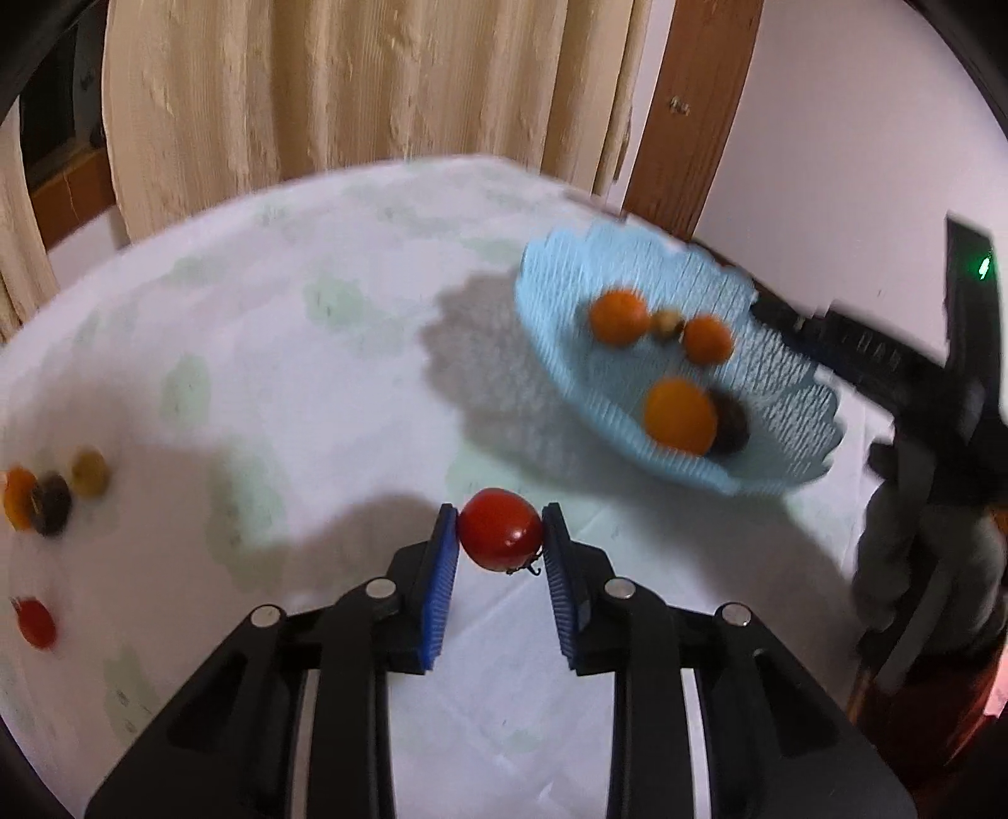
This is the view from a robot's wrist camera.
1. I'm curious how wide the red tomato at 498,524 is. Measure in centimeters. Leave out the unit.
2.6
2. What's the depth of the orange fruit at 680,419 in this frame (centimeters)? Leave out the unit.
17.6
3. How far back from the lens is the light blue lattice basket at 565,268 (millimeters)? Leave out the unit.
239
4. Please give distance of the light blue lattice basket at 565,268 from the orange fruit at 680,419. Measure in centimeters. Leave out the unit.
12.5
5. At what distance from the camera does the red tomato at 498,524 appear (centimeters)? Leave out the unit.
10.8
